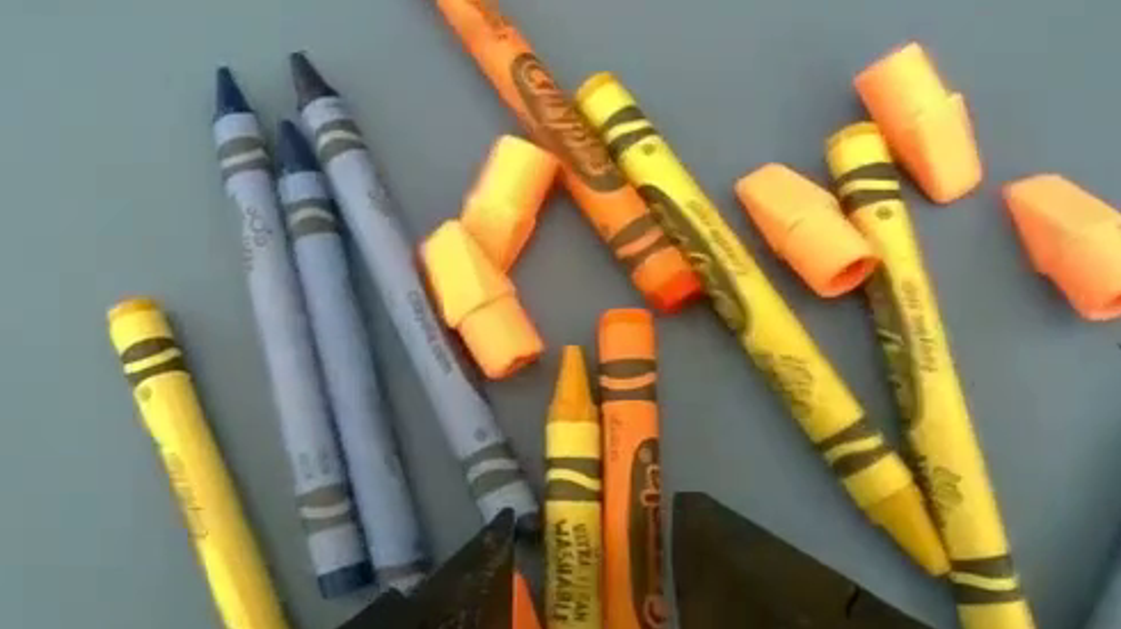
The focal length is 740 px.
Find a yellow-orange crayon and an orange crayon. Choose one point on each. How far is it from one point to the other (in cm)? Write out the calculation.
Yellow-orange crayon: pixel (776, 341), depth ≈ 11.2 cm
Orange crayon: pixel (527, 85), depth ≈ 12.3 cm
Gap in the image plane ≈ 5.7 cm
Depth gap = 12.3 − 11.2 = 1.1 cm
Total distance = √(gap in the image plane² + depth gap²) = √(5.7² + 1.1²) = 5.8 cm
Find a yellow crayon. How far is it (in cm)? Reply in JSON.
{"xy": [145, 344], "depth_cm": 11.8}
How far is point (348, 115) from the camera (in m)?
0.129
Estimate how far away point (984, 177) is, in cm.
12.0
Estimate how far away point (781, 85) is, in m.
0.126
